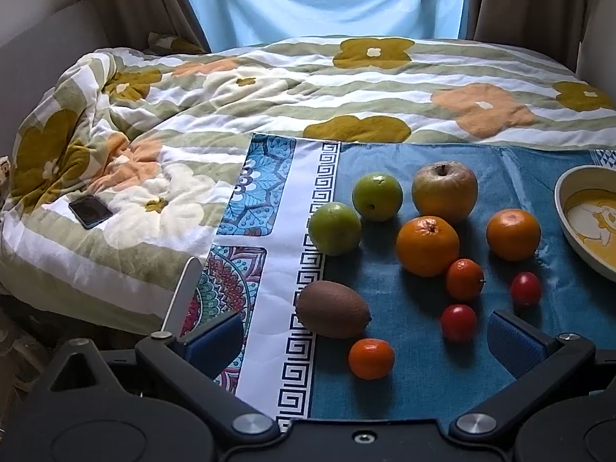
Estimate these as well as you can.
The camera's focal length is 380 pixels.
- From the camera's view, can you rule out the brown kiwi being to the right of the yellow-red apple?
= yes
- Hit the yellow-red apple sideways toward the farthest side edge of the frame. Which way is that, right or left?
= left
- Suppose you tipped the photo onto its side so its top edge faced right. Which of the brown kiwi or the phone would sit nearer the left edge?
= the brown kiwi
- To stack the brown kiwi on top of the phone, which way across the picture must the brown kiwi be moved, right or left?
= left
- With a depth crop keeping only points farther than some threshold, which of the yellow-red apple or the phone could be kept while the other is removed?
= the phone
